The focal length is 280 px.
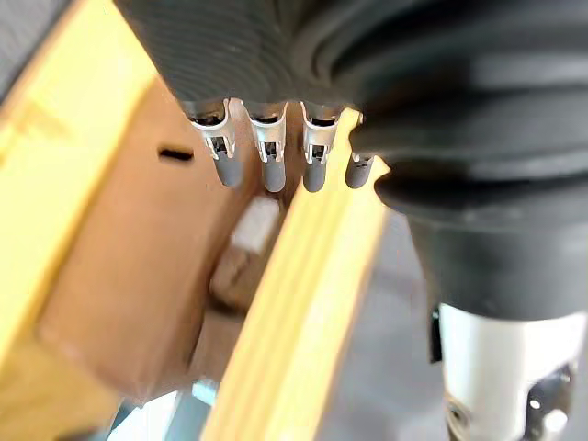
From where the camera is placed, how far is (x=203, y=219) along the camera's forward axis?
1.368 feet

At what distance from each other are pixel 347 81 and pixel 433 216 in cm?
3.4

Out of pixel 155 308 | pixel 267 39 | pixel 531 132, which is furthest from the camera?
pixel 155 308

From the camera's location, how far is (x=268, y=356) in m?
0.19

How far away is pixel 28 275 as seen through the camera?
1.453 ft

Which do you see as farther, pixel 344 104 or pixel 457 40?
pixel 344 104

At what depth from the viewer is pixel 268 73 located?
0.239ft

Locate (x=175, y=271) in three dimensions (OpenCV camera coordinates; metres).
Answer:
(-0.184, 0.062, 0.401)

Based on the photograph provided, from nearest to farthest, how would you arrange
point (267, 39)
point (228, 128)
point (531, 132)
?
point (531, 132)
point (267, 39)
point (228, 128)

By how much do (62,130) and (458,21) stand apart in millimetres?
574

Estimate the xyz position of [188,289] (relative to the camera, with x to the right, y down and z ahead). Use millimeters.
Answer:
(-158, 85, 388)

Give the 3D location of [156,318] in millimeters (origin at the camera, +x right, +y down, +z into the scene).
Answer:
(-203, 125, 387)

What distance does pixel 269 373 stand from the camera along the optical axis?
0.19m

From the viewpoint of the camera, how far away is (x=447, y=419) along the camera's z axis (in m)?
0.06

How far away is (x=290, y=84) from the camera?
2.97 inches

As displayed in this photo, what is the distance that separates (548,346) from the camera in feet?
0.15

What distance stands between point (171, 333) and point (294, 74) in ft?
1.30

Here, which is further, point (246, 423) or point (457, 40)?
point (246, 423)

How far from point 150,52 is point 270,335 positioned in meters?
0.17

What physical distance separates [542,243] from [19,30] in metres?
0.79

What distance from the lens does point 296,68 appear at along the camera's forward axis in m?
0.07

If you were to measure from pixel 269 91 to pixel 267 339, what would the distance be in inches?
6.47

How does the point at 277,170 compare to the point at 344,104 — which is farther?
the point at 277,170
